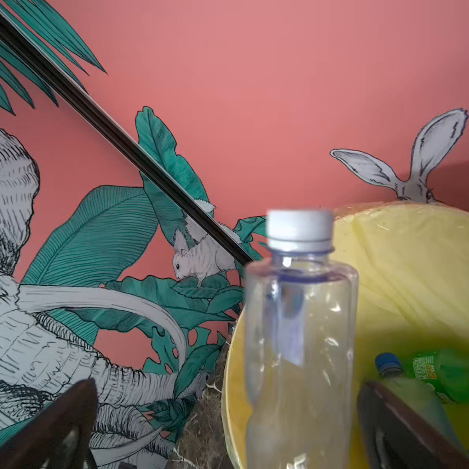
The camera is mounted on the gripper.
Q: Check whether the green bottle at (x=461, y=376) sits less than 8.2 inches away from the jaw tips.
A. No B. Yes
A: A
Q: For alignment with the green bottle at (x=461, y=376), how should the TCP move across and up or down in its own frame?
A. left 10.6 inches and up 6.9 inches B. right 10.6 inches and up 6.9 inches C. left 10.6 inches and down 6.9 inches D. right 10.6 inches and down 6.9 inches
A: D
